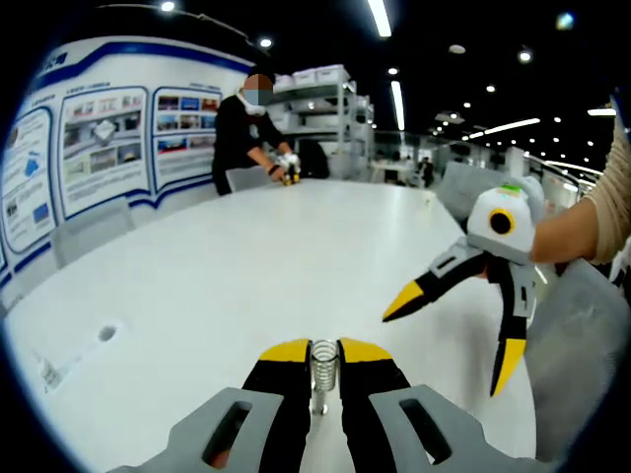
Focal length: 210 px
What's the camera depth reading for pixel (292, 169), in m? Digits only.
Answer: 1.352
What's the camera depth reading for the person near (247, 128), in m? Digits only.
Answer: 1.154
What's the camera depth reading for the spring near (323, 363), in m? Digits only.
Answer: 0.104
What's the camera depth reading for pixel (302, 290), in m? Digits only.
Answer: 0.337
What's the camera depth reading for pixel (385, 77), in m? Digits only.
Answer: 3.159
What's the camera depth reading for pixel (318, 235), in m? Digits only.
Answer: 0.557
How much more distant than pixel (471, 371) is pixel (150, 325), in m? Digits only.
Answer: 0.059
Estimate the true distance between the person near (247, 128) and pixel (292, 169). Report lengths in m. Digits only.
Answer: 0.418
